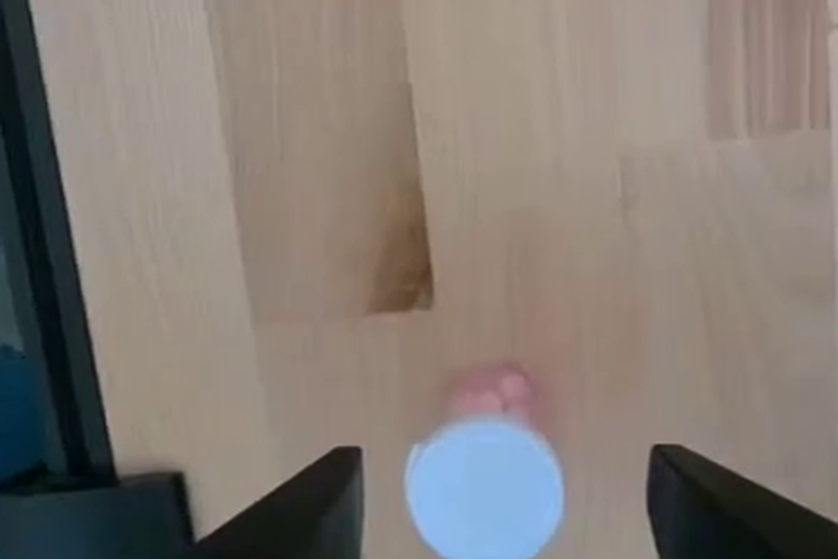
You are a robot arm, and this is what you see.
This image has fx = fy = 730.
Prompt: what in-plane offset gets the end effector aligned with the small pink bottle @ (487,492) in the wrist cam view
Answer in a sentence.
Response: To face the small pink bottle @ (487,492) head-on, the hand should translate 0.2cm to the left and 1.0cm down.

Prompt: how far forward must the claw go to be level with the small pink bottle @ (487,492)
Answer in a sentence.
Response: Along the gripper's pointing direction, the small pink bottle @ (487,492) lies ahead of the fingertips by 1.1cm.

